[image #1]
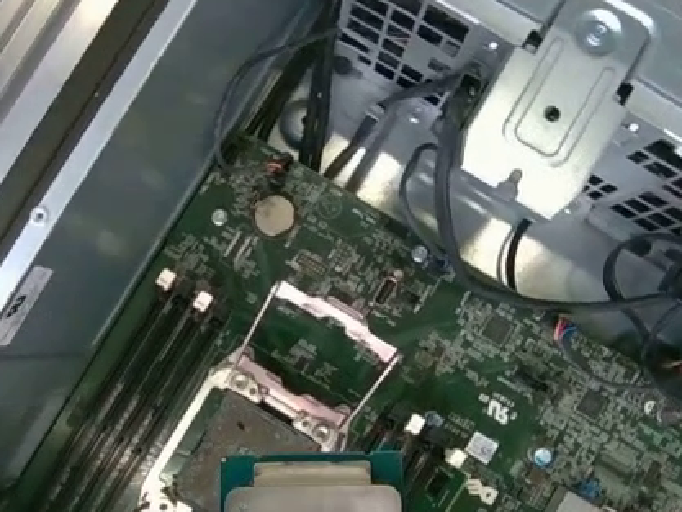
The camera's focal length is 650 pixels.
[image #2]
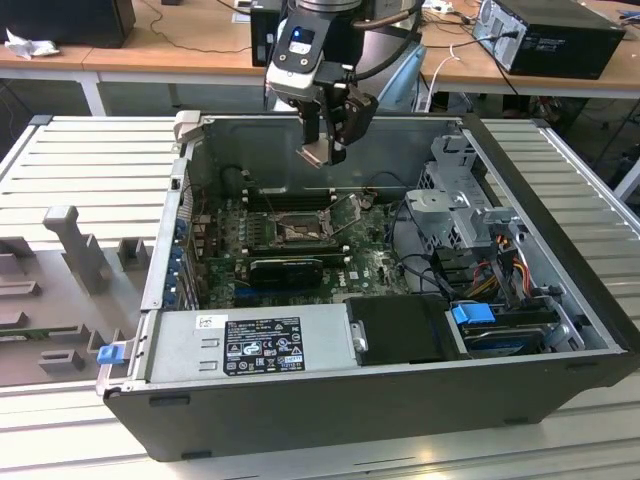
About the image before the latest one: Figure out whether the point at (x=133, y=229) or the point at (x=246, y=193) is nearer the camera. The point at (x=133, y=229) is the nearer one.
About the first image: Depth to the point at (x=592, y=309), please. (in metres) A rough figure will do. The camera is 0.32 metres from the point at (x=592, y=309).
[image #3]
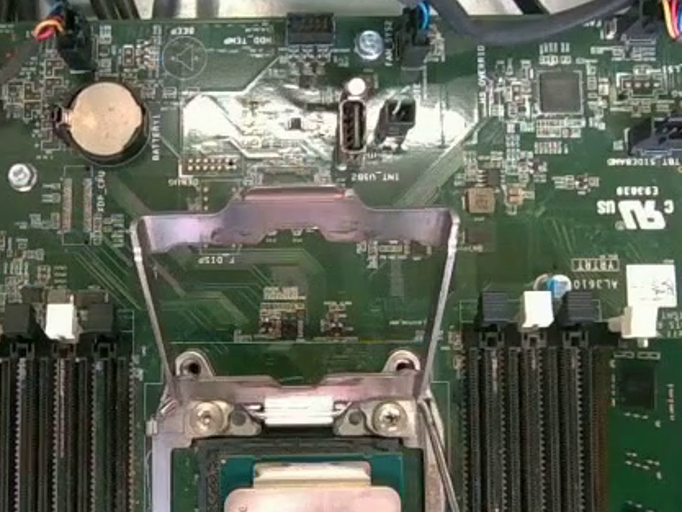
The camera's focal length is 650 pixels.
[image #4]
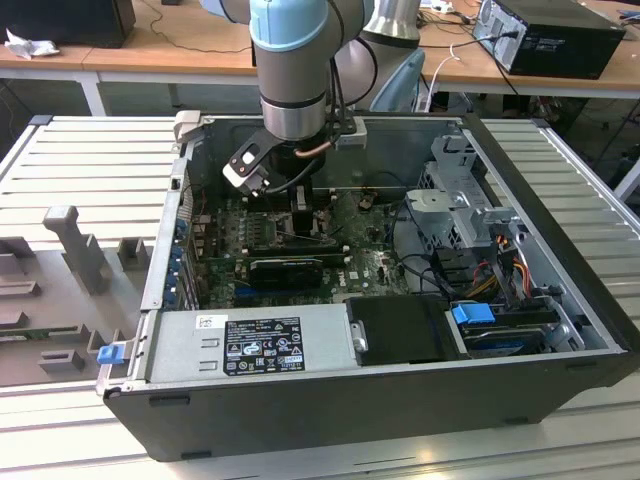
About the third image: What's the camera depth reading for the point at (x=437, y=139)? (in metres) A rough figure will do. It's 0.18 metres away.
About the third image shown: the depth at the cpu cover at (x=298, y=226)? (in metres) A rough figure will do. Maybe 0.18 metres.
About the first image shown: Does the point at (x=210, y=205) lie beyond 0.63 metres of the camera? No
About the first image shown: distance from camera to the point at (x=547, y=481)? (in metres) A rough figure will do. It's roughly 0.32 metres from the lens.
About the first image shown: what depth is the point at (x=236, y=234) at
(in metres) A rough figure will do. It's roughly 0.32 metres from the lens.
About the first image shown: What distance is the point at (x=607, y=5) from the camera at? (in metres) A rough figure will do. The point at (x=607, y=5) sits about 0.26 metres away.
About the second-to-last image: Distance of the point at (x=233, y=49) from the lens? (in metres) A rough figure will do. The point at (x=233, y=49) sits about 0.18 metres away.
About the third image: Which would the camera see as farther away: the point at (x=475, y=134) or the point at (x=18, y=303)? the point at (x=475, y=134)
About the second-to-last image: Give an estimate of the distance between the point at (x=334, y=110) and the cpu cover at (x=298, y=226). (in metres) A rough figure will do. Looks like 0.03 metres.
